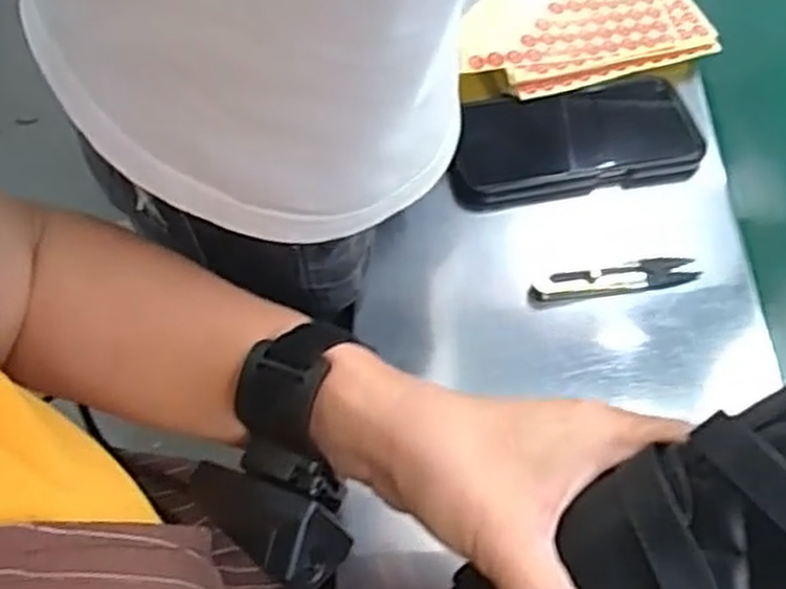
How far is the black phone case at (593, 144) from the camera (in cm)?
55.4
